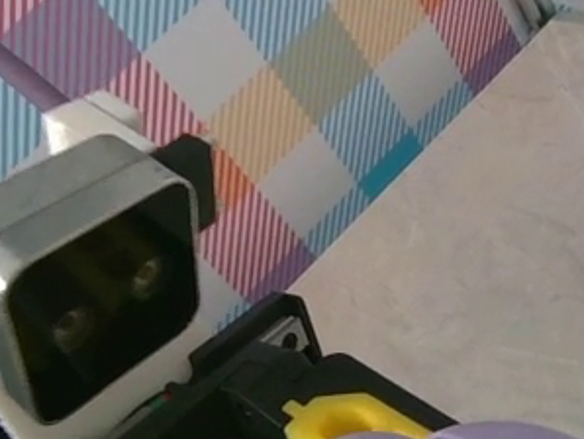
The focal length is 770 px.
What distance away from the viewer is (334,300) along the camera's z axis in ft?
2.331

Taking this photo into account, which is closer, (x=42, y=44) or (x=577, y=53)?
(x=42, y=44)

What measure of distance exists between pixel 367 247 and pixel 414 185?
0.269ft

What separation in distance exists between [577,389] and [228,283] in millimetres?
394

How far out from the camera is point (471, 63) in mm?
868

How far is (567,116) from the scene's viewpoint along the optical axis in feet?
2.279

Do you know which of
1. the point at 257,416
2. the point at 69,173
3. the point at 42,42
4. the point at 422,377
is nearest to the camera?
the point at 69,173

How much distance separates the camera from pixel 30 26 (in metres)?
0.637

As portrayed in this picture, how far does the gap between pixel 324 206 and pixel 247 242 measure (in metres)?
0.094

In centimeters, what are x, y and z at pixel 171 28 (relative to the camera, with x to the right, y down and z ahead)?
(-10.7, -17.1, 69.2)

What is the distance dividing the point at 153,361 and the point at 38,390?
0.148 ft

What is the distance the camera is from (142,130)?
0.587 ft

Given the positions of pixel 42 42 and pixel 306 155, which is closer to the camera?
pixel 42 42

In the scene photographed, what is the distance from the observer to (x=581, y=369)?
51.3 cm

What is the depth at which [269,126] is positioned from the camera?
0.769 m

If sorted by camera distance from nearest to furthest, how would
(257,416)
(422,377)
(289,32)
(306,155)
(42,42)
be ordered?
(257,416), (422,377), (42,42), (289,32), (306,155)

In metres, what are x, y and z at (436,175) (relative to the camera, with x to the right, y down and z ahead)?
(0.142, -0.044, 0.749)

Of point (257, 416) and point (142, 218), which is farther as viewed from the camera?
point (257, 416)

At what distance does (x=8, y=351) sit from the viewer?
0.134 meters

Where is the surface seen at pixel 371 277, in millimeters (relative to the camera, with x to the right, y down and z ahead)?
(73, 52, 701)

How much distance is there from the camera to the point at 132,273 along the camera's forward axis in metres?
0.148

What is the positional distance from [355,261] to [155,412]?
1.841 feet

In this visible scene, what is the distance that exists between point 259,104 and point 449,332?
298 millimetres
